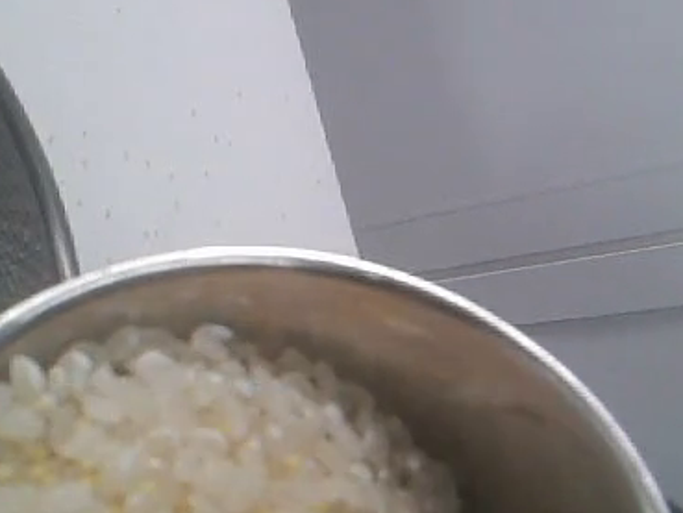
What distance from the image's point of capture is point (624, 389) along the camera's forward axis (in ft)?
2.858

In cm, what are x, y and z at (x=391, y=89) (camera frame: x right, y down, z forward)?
(4.8, -16.4, 90.4)

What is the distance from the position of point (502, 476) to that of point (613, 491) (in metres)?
0.015

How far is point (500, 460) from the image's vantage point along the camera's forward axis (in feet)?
0.321

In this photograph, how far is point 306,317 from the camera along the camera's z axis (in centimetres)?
10.0

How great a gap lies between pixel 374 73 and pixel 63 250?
0.712m

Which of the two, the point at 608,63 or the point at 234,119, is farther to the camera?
the point at 608,63

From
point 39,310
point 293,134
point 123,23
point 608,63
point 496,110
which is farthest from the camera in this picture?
point 496,110

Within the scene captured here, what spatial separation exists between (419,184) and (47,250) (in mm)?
709

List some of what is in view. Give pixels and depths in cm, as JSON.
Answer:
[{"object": "small steel cup", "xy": [558, 480], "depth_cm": 9.2}]

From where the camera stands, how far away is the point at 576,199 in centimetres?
84.8

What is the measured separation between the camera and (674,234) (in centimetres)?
81.7

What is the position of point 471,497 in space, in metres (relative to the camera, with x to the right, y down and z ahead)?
(0.014, 0.026, 0.102)

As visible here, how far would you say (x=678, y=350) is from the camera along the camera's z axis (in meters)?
0.840

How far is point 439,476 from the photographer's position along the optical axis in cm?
10.1

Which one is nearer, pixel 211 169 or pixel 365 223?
pixel 211 169

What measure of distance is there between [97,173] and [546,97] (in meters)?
0.598

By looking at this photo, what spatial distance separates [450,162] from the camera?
2.936ft
